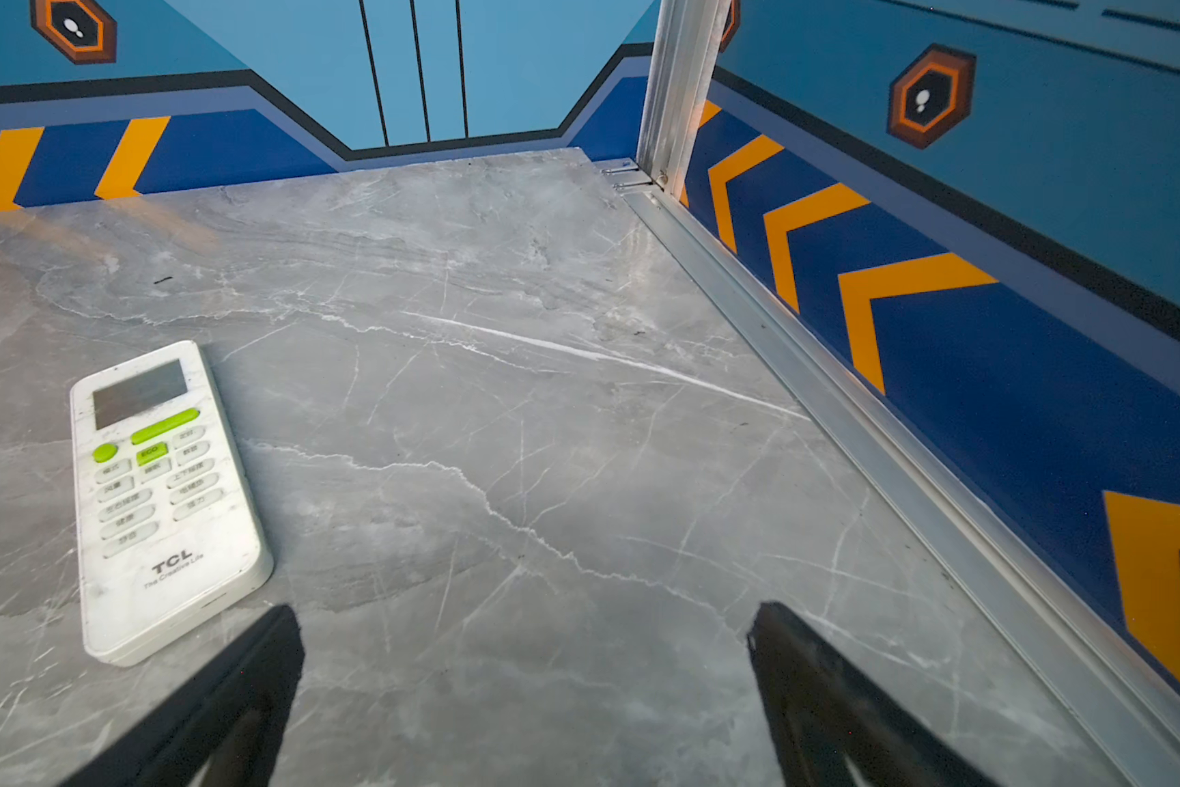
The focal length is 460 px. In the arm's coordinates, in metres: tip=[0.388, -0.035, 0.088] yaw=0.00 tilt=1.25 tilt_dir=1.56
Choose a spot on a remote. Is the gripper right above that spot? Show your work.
Remote: at (162, 507)
Spot straight below the gripper: (517, 714)
Gap right in the picture ≈ -0.142 m
Gap up in the picture ≈ 0.063 m
Picture right, in the arm's axes = (cos(yaw), sin(yaw)) = (cos(0.00), sin(0.00)) = (1.000, 0.000)
Picture up, in the arm's axes = (-sin(yaw), cos(yaw)) = (0.000, 1.000)
Move = gap right × picture right + gap up × picture up = -0.142 × (1.000, 0.000) + 0.063 × (0.000, 1.000) = (-0.142, 0.063) m
New position = tip + move = (0.388, -0.035) + (-0.142, 0.063) = (0.246, 0.028) m
Distance to move = √((-0.142)² + 0.063²) = 0.155 m
Lined up (within 0.02 m)? 0.155 ≥ 0.02, so no
